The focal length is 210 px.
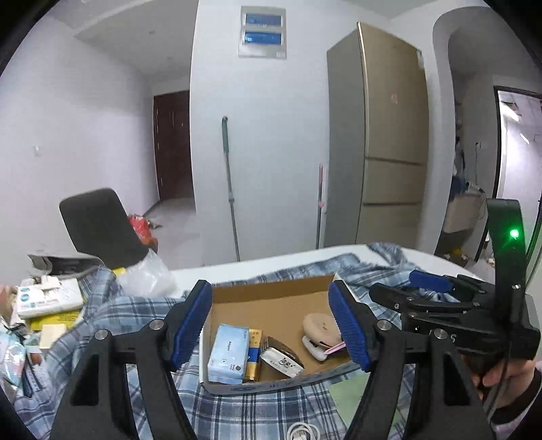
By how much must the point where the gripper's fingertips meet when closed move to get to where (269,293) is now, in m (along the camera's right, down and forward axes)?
(-0.002, 0.083, 0.234)

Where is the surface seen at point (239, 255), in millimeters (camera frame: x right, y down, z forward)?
(-238, 207, 1574)

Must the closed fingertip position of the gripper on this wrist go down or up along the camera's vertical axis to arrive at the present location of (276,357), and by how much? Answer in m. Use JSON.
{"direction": "down", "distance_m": 0.105}

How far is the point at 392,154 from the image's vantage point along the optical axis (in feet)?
3.114

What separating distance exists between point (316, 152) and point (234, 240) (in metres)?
0.868

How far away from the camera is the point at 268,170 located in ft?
4.512

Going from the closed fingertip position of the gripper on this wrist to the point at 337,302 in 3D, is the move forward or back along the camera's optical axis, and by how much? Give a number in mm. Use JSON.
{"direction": "back", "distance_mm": 25}

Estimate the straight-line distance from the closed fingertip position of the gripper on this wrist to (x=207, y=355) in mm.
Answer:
189

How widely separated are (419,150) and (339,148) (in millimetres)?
528

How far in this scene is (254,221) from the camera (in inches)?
58.59

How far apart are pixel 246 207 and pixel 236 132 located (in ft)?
1.711

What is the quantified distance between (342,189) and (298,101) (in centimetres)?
67.4

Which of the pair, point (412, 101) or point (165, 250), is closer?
point (412, 101)

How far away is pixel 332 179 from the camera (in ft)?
4.563

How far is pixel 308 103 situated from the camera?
1.235m

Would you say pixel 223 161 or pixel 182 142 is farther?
pixel 182 142

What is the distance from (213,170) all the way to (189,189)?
2806 millimetres

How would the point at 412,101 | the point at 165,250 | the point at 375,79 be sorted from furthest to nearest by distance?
1. the point at 165,250
2. the point at 412,101
3. the point at 375,79

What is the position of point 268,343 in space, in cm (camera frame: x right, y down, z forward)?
(-0.2, 13.8, 22.2)

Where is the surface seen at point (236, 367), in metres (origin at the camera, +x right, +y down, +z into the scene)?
(-0.039, 0.158, 0.198)

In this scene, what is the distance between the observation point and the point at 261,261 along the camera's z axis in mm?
507

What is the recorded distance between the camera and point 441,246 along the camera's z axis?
4.786 ft

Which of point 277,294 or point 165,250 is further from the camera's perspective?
point 165,250

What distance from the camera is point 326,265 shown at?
482 millimetres

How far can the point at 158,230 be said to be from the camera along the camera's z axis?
100.91 inches

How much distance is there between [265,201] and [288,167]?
0.288m

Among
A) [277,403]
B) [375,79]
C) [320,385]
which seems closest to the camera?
[277,403]
